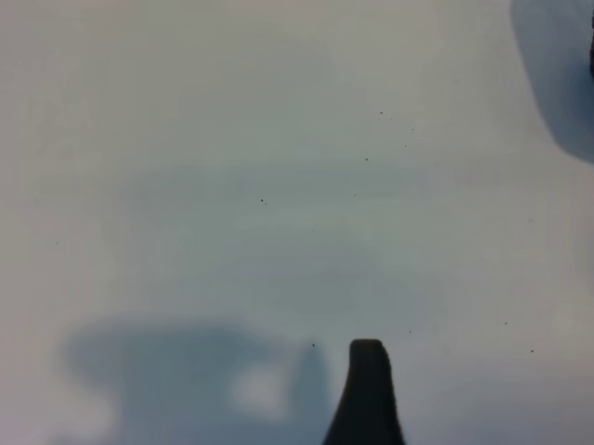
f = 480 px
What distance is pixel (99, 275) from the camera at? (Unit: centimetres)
31.8 centimetres
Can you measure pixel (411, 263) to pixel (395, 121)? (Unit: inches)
4.7 inches
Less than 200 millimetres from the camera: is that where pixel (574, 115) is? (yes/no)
no
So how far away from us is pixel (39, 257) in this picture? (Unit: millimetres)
325 millimetres
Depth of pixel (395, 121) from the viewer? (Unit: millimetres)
377 millimetres
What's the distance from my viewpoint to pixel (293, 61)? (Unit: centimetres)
40.7 centimetres
